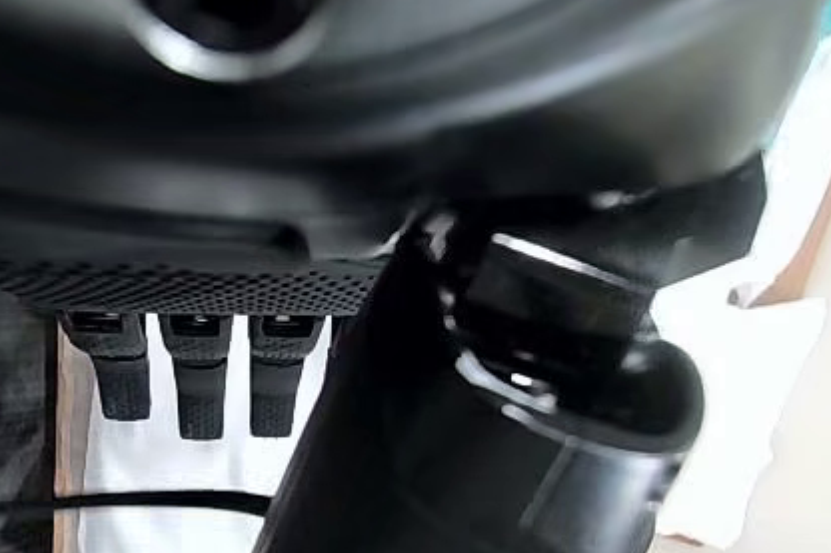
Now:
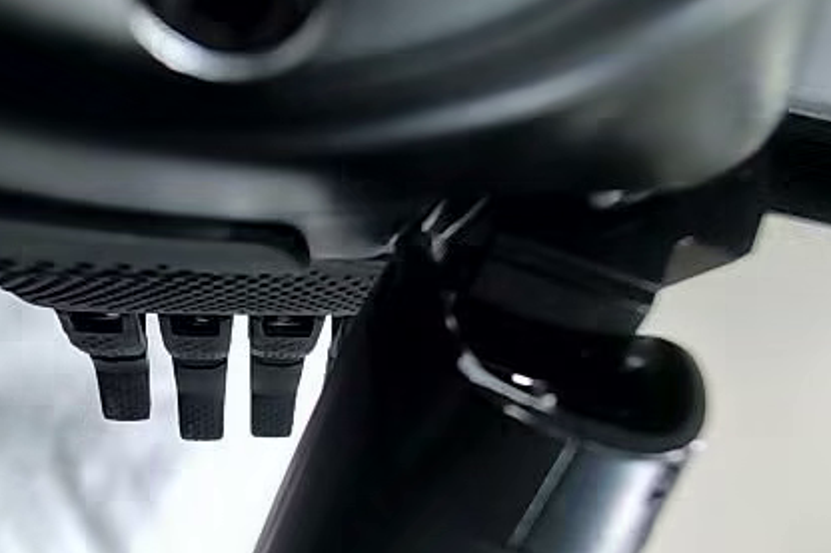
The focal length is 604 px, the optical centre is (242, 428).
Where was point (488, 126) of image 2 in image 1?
on the gripper
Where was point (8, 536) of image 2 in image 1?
hidden
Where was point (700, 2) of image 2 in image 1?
on the gripper
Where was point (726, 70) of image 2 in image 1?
on the gripper
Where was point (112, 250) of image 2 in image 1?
on the gripper
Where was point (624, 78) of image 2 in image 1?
on the gripper
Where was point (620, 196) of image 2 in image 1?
on the gripper
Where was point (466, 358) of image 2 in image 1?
on the gripper
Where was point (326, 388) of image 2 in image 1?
on the gripper
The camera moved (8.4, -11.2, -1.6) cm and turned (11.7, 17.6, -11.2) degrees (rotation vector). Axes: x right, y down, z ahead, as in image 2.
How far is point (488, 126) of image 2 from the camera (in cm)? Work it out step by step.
Match in image 1: it moves with the camera, so can't triangulate
Estimated depth ≈ 4.6 cm
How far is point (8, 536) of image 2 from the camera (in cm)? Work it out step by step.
Match in image 1: hidden, so can't triangulate
Estimated depth ≈ 34.5 cm
